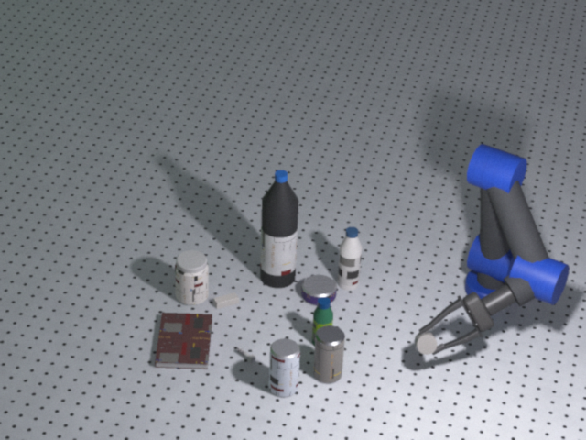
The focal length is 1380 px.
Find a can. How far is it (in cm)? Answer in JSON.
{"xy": [284, 367], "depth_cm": 302.1}
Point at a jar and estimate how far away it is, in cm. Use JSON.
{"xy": [191, 278], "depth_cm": 326.7}
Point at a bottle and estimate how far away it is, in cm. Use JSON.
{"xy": [278, 234], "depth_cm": 328.7}
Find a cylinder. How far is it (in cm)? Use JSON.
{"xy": [426, 343], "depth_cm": 307.2}
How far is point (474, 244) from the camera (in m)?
3.318
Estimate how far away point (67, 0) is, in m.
4.552
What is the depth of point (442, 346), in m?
3.085
